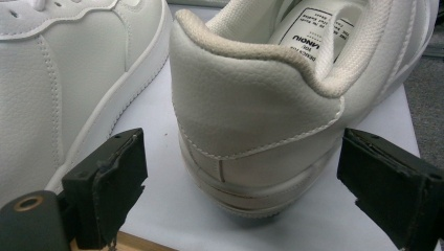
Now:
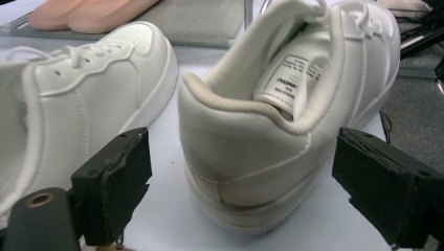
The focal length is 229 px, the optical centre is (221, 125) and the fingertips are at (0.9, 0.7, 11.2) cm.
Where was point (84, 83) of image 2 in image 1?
[52, 30]
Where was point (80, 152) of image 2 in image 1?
[49, 117]
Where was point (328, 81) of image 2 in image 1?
[367, 30]
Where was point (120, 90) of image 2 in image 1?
[103, 46]
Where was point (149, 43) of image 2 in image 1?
out of view
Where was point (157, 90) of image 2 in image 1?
[149, 51]
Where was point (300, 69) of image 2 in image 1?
[321, 25]
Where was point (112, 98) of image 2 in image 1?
[92, 55]
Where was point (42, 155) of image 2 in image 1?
out of view
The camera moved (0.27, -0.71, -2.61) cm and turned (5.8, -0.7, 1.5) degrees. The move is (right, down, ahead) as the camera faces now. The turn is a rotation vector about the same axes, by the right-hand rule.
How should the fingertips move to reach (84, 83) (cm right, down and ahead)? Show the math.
Same point in image 1: (52, 30)
Lens distortion: small
Corrected for the turn = (52, 30) rotated by (-5.8, 0.7, -1.5) degrees = (60, 61)
Shift in x = 60 - 84 = -24 px
Pixels from centre = 60 - 221 = -161 px
Depth = (focal length * move right - pixels from centre * move ahead) / shift = (229 * 0.27 - (-161) * (-2.61)) / (-24) = (61.83 - 420.21) / (-24) = -358.38 / (-24) = 14.9 cm
Right of the camera = (x - centre x) * depth / focal length = (84 - 221) * 14.9 / 229 = -8.9 cm
Down from the camera = (y - centre y) * depth / focal length = (83 - 125) * 14.9 / 229 = -2.7 cm
From the fingertips = (right, down, depth) - fingertips = (-8.9, -2.7, 14.9) - (0.9, 0.7, 11.2) = (-9.8, -3.4, 3.7) cm
Is that point where the fingertips would close? no
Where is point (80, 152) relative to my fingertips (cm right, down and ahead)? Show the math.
Same point in image 1: (49, 117)
Lens distortion: small
Corrected for the turn = (49, 117) rotated by (-5.8, 0.7, -1.5) degrees = (53, 145)
Shift in x = 53 - 80 = -27 px
Pixels from centre = 53 - 221 = -168 px
Depth = (focal length * move right - pixels from centre * move ahead) / shift = (229 * 0.27 - (-168) * (-2.61)) / (-27) = (61.83 - 438.48) / (-27) = -376.65 / (-27) = 13.9 cm
Right of the camera ~ -8.7 cm
Down from the camera ~ 1.7 cm
From the fingertips = (right, down, depth) - fingertips = (-8.7, 1.7, 13.9) - (0.9, 0.7, 11.2) = (-9.6, 1.0, 2.7) cm
Is that point where the fingertips would close? no
